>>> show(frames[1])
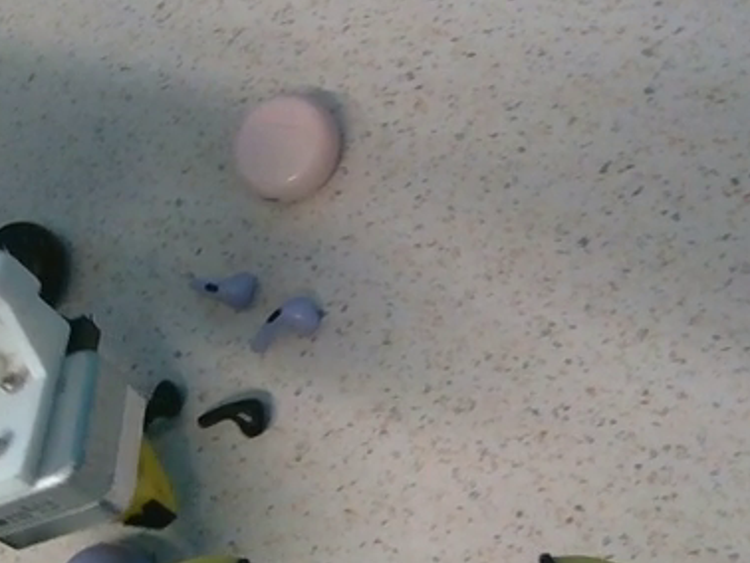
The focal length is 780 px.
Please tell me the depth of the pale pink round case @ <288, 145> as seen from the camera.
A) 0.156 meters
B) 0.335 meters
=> B
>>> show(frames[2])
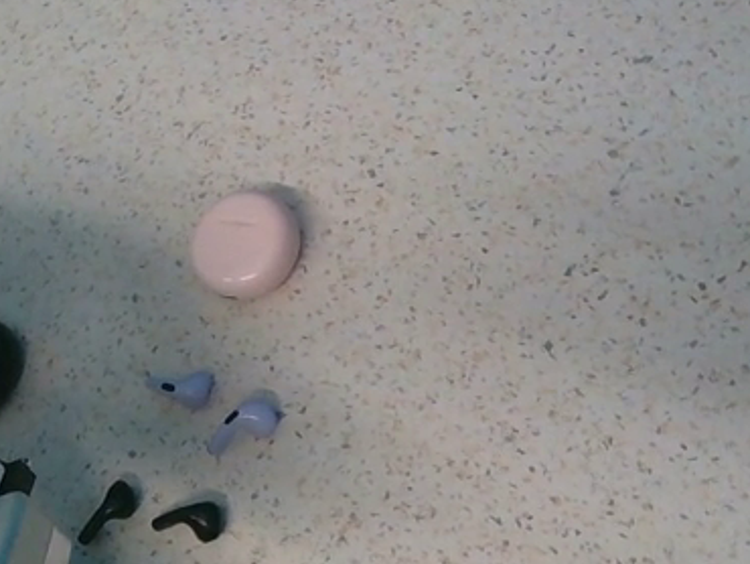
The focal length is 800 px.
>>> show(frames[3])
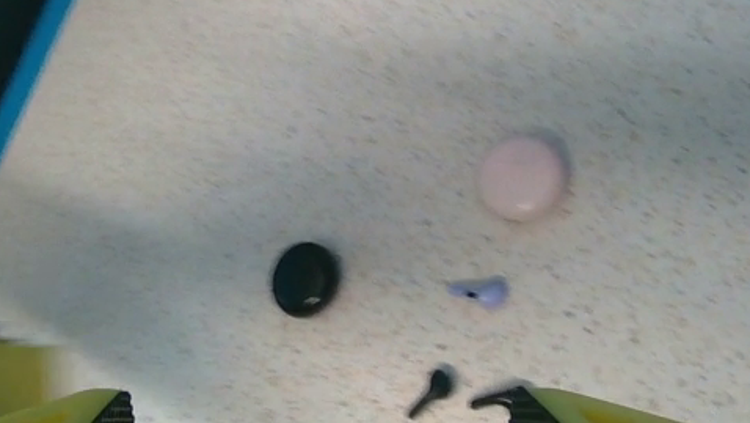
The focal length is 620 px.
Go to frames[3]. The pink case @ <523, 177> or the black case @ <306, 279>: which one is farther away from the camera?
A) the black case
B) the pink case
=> A
